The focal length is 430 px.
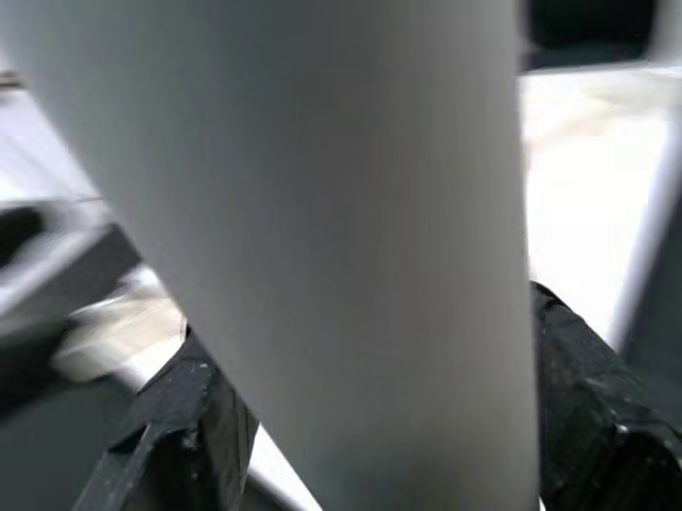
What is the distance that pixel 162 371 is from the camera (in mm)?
67

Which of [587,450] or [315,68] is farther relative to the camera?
[587,450]

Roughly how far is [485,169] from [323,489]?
0.170ft

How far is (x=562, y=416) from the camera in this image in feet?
0.208

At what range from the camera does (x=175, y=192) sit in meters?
0.046

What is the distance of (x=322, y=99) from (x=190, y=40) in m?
0.013

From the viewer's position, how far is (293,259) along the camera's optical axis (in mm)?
47

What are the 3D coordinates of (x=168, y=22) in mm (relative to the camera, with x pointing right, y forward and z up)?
(-15, 38, 20)

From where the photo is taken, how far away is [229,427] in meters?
0.066

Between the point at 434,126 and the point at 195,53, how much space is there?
0.077ft

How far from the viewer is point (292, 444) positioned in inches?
2.43

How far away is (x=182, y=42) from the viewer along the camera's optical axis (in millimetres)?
38

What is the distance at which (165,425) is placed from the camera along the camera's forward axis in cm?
5.8

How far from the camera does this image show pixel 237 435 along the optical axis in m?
0.068

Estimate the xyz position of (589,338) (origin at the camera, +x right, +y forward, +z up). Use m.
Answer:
(0.039, 0.067, -0.014)

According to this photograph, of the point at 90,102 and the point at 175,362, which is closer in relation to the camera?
the point at 90,102

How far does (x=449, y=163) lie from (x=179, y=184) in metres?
0.028

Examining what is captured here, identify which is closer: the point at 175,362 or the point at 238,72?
the point at 238,72

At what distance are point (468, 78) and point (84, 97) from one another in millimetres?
39

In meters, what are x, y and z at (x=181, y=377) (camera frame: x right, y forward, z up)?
(-0.024, 0.064, -0.019)
